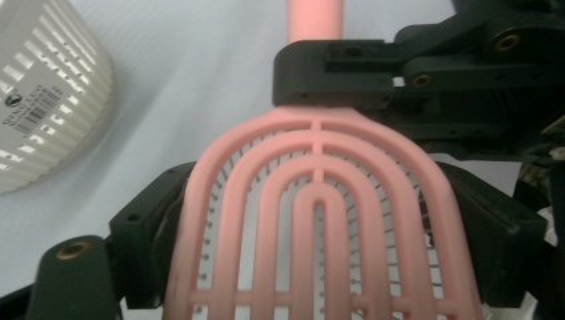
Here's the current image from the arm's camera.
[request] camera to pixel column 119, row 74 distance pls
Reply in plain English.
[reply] Roughly 9.2 inches.
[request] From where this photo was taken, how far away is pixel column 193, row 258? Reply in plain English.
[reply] About 2.8 inches from the camera.
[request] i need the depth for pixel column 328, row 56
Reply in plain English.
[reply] Maybe 3.1 inches.
